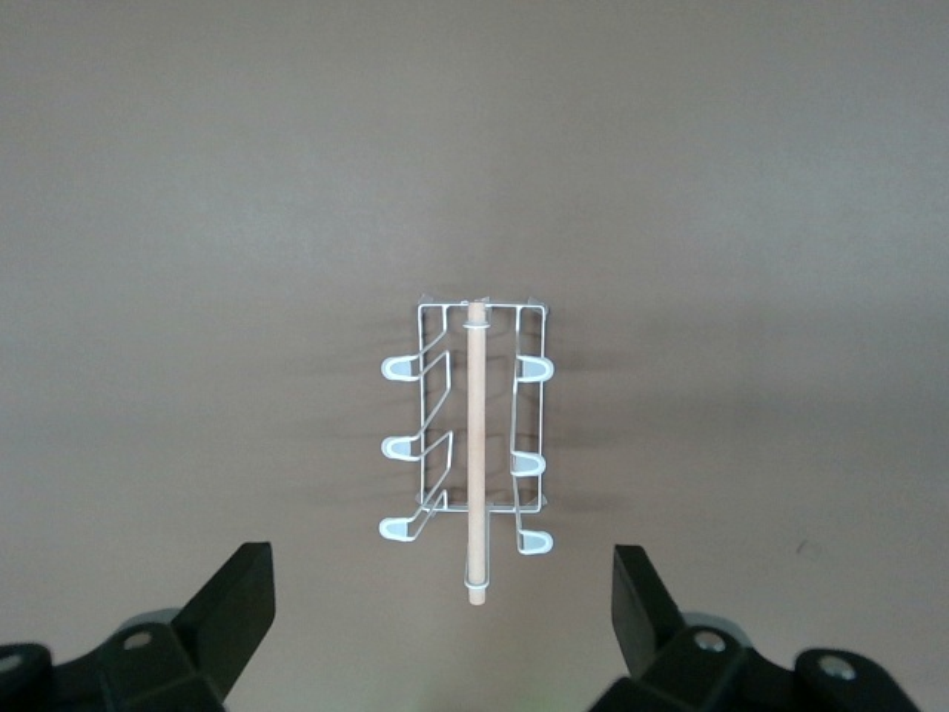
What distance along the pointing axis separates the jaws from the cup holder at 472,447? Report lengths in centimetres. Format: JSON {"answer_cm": 28.6}
